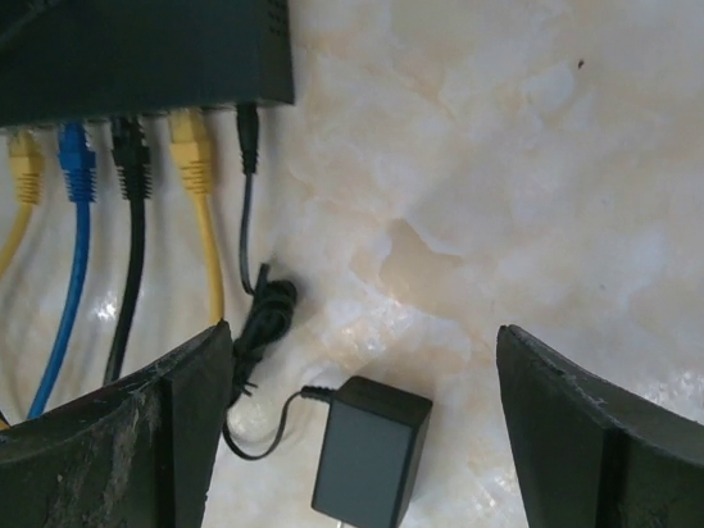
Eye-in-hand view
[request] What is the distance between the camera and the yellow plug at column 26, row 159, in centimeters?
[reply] 25.1 centimeters
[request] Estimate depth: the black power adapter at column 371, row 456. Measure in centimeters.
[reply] 20.0 centimeters
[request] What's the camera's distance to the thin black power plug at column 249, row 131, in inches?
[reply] 8.3 inches
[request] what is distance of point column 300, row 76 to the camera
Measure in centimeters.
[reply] 21.2 centimeters
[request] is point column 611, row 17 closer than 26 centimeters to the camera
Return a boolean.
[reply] True
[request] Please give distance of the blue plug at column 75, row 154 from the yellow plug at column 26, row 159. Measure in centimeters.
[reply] 2.9 centimeters
